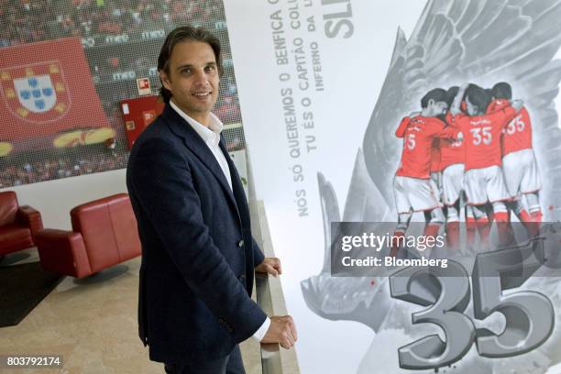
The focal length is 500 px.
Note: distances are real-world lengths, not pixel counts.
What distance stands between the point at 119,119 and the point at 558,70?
6999mm

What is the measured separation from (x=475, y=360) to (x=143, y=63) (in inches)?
296

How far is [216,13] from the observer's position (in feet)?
21.0

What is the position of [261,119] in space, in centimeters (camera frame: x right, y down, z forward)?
(-26, -91, 672)

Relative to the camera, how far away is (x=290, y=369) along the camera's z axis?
2.59 m

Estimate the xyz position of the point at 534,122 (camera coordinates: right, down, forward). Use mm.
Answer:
(4246, -1079, 8266)

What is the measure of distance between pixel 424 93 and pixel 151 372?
5.88 meters

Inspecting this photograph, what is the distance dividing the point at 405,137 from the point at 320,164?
1593mm

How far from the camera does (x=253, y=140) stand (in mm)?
6746

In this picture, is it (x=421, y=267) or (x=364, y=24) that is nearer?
(x=364, y=24)

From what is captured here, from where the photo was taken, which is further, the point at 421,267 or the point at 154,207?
the point at 421,267

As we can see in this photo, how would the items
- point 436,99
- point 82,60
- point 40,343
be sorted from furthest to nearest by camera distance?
point 436,99 → point 82,60 → point 40,343

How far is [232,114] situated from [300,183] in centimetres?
136

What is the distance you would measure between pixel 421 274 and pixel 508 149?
8.59 ft

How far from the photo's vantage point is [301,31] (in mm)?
6637

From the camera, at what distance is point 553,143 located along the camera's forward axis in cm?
842

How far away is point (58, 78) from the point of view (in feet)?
20.8

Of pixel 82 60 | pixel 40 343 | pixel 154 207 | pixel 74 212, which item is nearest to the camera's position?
pixel 154 207

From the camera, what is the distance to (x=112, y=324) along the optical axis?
4316mm

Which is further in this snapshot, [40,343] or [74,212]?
[74,212]

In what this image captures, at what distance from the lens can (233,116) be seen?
667cm

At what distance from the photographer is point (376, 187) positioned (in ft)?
25.3

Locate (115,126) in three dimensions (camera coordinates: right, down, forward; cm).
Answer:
(-217, -79, 651)
